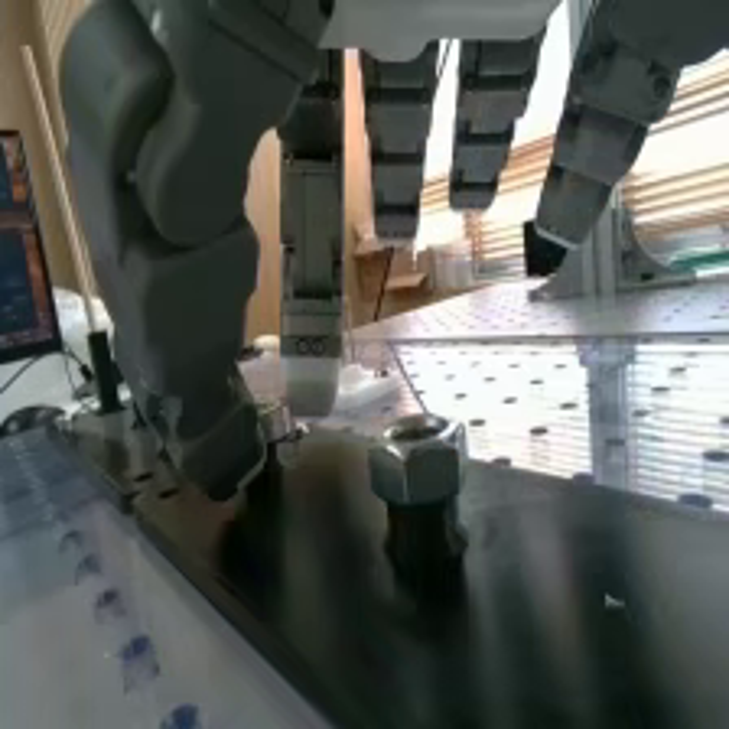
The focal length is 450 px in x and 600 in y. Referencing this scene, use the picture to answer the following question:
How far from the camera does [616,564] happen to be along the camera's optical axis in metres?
0.078

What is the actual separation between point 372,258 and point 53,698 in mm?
3499

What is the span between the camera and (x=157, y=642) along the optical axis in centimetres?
9.1

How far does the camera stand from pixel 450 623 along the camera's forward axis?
0.239 ft

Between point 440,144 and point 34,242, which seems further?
point 440,144

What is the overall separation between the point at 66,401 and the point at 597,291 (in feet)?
3.098

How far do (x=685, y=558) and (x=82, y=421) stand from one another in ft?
1.015

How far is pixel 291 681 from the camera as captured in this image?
0.244ft

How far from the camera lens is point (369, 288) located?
3.592 meters

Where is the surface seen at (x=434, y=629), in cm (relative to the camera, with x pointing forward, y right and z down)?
(7.2, 1.1, 3.3)

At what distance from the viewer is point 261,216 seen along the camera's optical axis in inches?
117.54

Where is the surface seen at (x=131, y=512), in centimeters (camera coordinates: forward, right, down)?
(15.2, -8.1, 3.9)

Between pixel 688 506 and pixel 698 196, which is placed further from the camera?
pixel 698 196

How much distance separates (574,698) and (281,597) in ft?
0.172

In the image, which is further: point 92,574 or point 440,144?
point 440,144

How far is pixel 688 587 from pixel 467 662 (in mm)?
38

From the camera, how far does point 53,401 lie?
899mm

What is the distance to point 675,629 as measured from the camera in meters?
0.064

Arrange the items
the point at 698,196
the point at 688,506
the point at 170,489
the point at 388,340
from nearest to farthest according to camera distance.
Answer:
1. the point at 688,506
2. the point at 170,489
3. the point at 388,340
4. the point at 698,196

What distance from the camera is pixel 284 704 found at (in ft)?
0.236

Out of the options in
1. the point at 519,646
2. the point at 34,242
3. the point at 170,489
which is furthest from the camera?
the point at 34,242

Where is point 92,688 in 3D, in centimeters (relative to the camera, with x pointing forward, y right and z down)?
(8.4, -5.2, 4.6)
